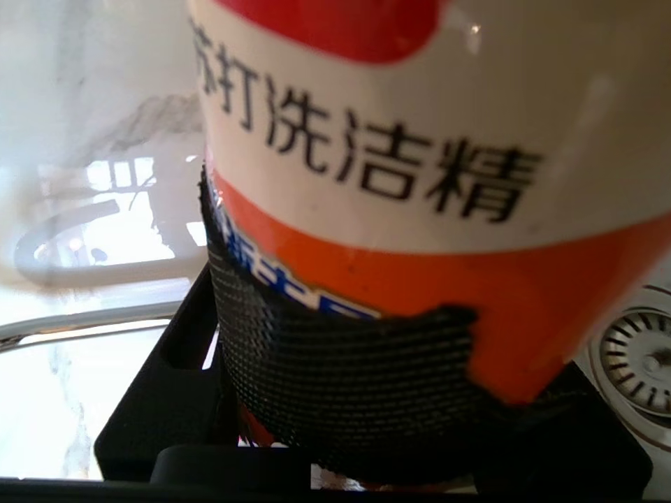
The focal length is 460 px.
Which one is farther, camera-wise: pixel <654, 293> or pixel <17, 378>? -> pixel <17, 378>
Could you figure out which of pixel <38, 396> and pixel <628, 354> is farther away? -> pixel <38, 396>
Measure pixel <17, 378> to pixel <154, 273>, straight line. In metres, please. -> 0.19
